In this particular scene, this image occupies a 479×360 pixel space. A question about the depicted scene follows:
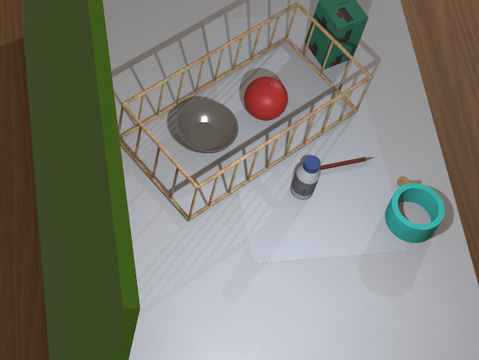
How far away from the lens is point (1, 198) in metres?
2.981

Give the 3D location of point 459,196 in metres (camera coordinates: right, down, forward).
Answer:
(0.553, 0.042, 3.201)

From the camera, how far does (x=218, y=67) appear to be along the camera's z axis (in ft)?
7.783

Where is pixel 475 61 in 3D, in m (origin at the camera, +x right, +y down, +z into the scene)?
(0.638, -0.320, 3.448)

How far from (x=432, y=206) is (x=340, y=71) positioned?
0.342 meters

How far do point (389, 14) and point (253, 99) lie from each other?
41.5 centimetres

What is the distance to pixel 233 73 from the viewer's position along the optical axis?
2437 mm

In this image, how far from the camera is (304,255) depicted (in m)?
2.249

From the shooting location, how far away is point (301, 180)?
2261 mm

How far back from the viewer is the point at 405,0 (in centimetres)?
352.3

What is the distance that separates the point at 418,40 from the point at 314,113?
1.255m

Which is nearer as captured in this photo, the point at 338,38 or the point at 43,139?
the point at 338,38

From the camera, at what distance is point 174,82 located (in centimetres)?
240.3

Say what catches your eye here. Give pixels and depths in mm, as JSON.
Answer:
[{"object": "bottle", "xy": [306, 178], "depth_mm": 2253}, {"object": "pen", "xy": [344, 163], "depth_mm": 2360}]

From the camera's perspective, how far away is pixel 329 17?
2.387m

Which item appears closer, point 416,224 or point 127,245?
point 127,245

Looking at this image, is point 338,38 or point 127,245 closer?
point 127,245

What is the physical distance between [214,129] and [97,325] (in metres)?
0.655
